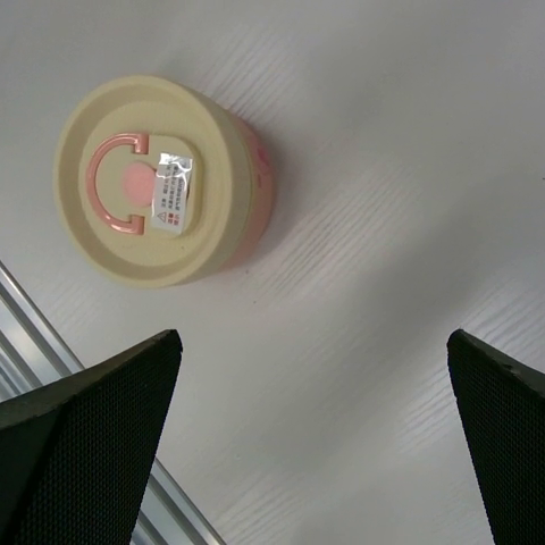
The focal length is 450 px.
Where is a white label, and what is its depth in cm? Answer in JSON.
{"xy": [175, 167], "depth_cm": 23.2}
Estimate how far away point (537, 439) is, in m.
0.089
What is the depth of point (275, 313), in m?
0.299
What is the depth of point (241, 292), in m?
0.303
